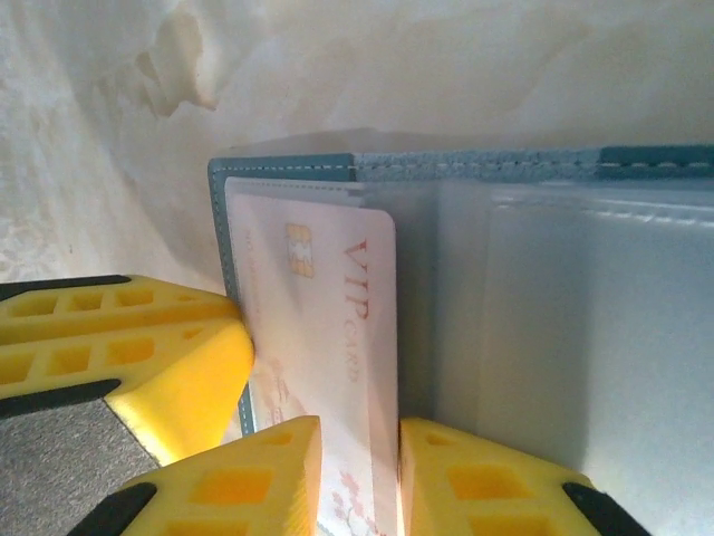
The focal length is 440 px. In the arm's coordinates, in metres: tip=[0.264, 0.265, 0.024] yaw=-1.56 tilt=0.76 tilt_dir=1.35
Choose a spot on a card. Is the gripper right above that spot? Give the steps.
Card: pixel (325, 324)
Going straight down, the gripper lands at: (360, 438)
Offset right in the picture: about -0.010 m
Offset up in the picture: about 0.023 m
Picture right, in the arm's axes = (cos(yaw), sin(yaw)) = (cos(-1.56), sin(-1.56)) = (0.011, -1.000)
Picture up, in the arm's axes = (-sin(yaw), cos(yaw)) = (1.000, 0.011)
Move = offset right * picture right + offset up * picture up = -0.010 * (0.011, -1.000) + 0.023 * (1.000, 0.011) = (0.023, 0.010) m
New position = tip + move = (0.264, 0.265) + (0.023, 0.010) = (0.287, 0.275) m
Distance to move = sqrt(0.023^2 + 0.010^2) = 0.025 m
Lined up (within 0.02 m)? 0.025 >= 0.02, so no
